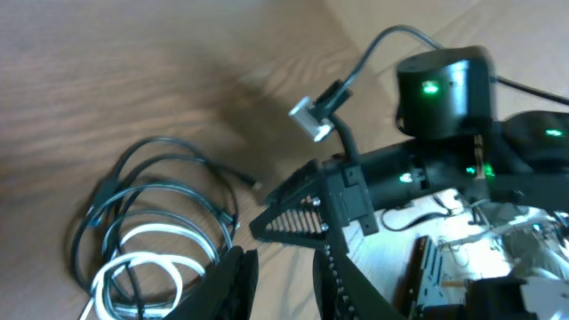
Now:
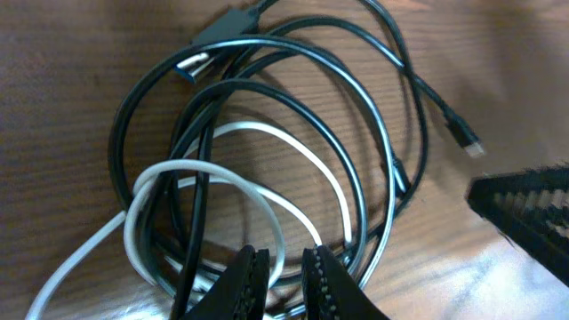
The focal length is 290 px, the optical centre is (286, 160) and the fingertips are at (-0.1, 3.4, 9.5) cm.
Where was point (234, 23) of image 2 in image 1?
[108, 187]
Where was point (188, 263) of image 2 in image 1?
[139, 309]
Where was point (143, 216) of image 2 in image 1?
[103, 298]
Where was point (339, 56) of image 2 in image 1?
[168, 175]
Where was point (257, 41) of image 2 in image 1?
[124, 191]
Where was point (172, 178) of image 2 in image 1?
[109, 272]
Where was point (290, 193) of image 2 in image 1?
[173, 251]
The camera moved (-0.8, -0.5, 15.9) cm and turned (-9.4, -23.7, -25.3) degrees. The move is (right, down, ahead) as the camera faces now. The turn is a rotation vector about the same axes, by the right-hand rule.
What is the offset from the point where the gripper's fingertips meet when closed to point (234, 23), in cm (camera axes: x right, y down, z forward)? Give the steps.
Match in image 1: (108, 187)
Lens distortion: small
Corrected for the turn = (108, 187) rotated by (9.4, 23.7, 25.3) degrees = (256, 95)
Parallax in y = 95 − 23 = 72 px
Pixels from centre = 95 − 160 = -65 px
Depth = (focal length × move down − pixels from centre × move ahead) / parallax = (290 × (-0.5) − (-65) × 15.9) / 72 = (-145 − (-1033.5)) / 72 = 888.5 / 72 = 12.3 cm
Right of the camera = (x − centre x) × depth / focal length = (234 − 286) × 12.3 / 290 = -2.2 cm
Down from the camera = (y − centre y) × depth / focal length = (23 − 160) × 12.3 / 290 = -5.8 cm
Offset = (right, down, depth) − fingertips = (-2.2, -5.8, 12.3) − (-0.1, 3.4, 9.5) = (-2.1, -9.2, 2.8) cm
Would the fingertips close on that exact spot? no
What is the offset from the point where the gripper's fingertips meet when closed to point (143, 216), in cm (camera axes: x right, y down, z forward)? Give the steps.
Match in image 1: (103, 298)
Lens distortion: small
Corrected for the turn = (103, 298) rotated by (9.4, 23.7, 25.3) degrees = (221, 178)
Parallax in x = 221 − 143 = 78 px
Pixels from centre = 221 − 286 = -65 px
Depth = (focal length × move right − pixels from centre × move ahead) / parallax = (290 × (-0.8) − (-65) × 15.9) / 78 = (-232 − (-1033.5)) / 78 = 801.5 / 78 = 10.3 cm
Right of the camera = (x − centre x) × depth / focal length = (143 − 286) × 10.3 / 290 = -5.1 cm
Down from the camera = (y − centre y) × depth / focal length = (216 − 160) × 10.3 / 290 = 2.0 cm
Offset = (right, down, depth) − fingertips = (-5.1, 2.0, 10.3) − (-0.1, 3.4, 9.5) = (-5.0, -1.4, 0.8) cm
Would the fingertips close on that exact spot? maybe
